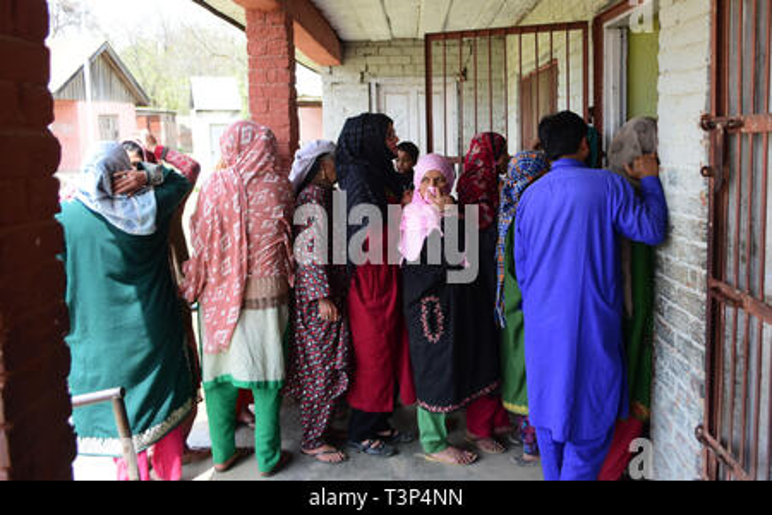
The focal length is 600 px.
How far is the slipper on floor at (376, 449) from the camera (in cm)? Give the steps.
Edge pixels: (349, 443), (397, 450)
Real size ≈ 27.3 cm
Size in pixels = sqrt((397 - 349)^2 + (450 - 443)^2) = 49 px
Depth = focal length * real size / size in pixels = 600 * 27.3 / 49 = 334.3 cm
